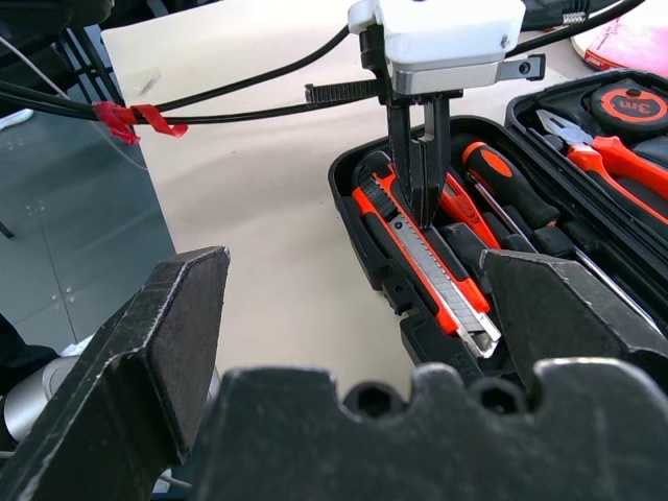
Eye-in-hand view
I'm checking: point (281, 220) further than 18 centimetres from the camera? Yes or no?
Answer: Yes.
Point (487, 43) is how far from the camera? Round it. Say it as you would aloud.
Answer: Fourteen centimetres.
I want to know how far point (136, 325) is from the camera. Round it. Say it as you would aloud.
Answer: Six centimetres.
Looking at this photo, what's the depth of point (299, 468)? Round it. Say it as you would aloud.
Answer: Four centimetres.
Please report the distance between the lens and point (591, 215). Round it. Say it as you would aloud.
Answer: Twenty-four centimetres.
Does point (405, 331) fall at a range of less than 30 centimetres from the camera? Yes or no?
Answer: Yes.
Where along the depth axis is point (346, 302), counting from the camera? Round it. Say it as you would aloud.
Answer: Twenty-five centimetres.
